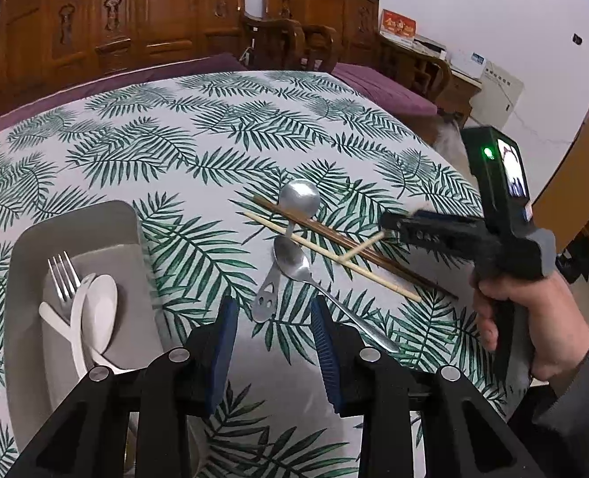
What's the distance from my viewpoint to the spot at pixel (x=430, y=334)?
(1) 0.328 m (2) 0.148 m (3) 0.100 m (4) 0.221 m

4

Depth estimate for the spot at pixel (x=363, y=166), please.
(1) 0.836 m (2) 0.556 m (3) 1.255 m (4) 0.370 m

4

depth of the spot at pixel (x=88, y=268)
(1) 0.193 m (2) 0.906 m (3) 0.419 m

1

Now find how far the spot at pixel (x=495, y=358) is from the spot at pixel (x=309, y=366).
(1) 0.174 m (2) 0.067 m (3) 0.108 m

1

What is the Euclidean distance between the spot at pixel (x=363, y=166) and the spot at pixel (x=88, y=165)?
(1) 0.196 m (2) 0.758 m (3) 0.386 m

3

Where along the depth axis is the spot at pixel (x=305, y=302), counting from the camera?
(1) 0.222 m (2) 0.128 m (3) 0.385 m

1

Where along the depth axis is the spot at pixel (x=309, y=366), counting from the camera?
(1) 1.468 m (2) 0.188 m (3) 0.739 m (4) 0.373 m

2

Depth check: which is nearer the camera, the spot at pixel (x=495, y=358) or the spot at pixel (x=88, y=165)?
(1) the spot at pixel (x=88, y=165) (2) the spot at pixel (x=495, y=358)

2

